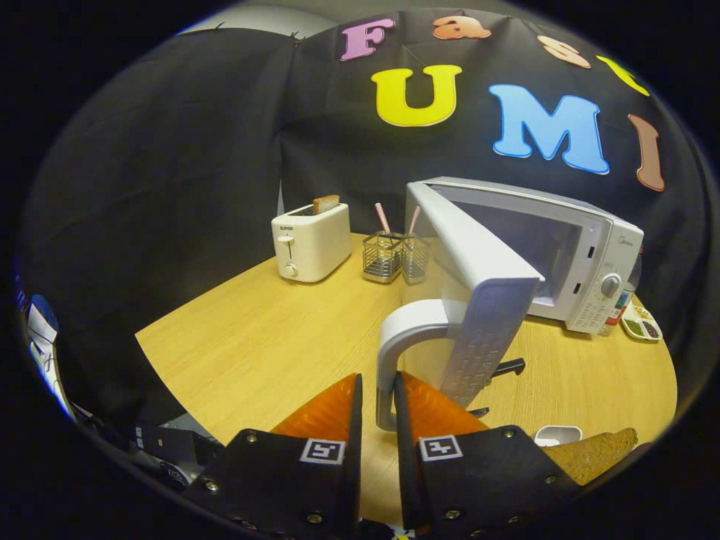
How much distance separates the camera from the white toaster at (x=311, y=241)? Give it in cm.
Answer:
The camera is 49.2 centimetres from the white toaster at (x=311, y=241).
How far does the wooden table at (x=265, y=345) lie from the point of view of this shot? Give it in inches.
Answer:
Its depth is about 14.2 inches.
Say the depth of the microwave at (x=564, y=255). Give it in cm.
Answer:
The depth is 32.1 centimetres.
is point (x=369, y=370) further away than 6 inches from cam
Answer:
Yes.
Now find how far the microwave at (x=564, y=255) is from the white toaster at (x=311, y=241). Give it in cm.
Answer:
~48.7 centimetres
